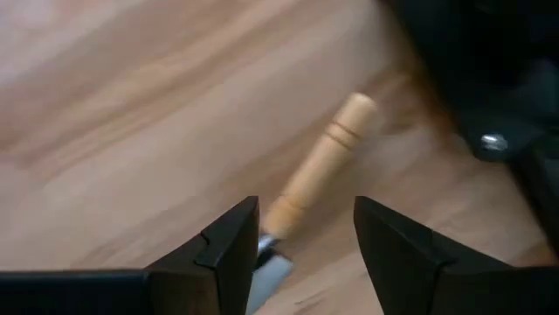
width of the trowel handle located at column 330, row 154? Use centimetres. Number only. 1.8
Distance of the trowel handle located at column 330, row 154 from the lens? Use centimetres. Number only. 16.0
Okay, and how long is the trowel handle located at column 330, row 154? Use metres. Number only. 0.097
